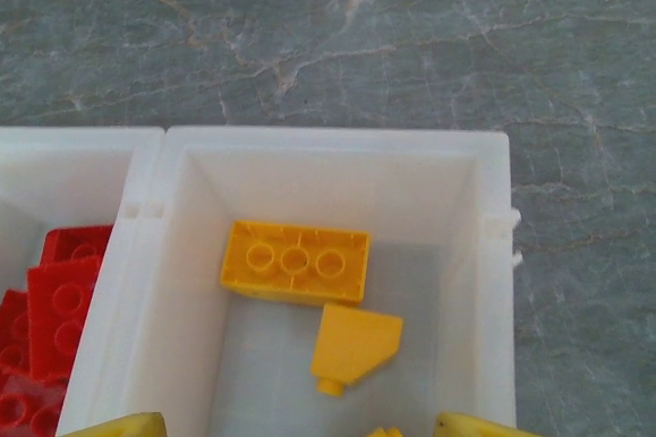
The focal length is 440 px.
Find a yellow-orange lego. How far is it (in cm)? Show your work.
Pixel: (284, 263)
Edges: (225, 256), (365, 271)
Span in the image = sqrt((365 - 225)^2 + (271 - 256)^2) = 141 px
Physical span ≈ 6.3 cm
Depth = focal length * physical span / span in the image = 440 * 6.3 / 141 = 19.7 cm
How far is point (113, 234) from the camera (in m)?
0.15
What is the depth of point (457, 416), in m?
0.09
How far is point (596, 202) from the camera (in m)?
0.21
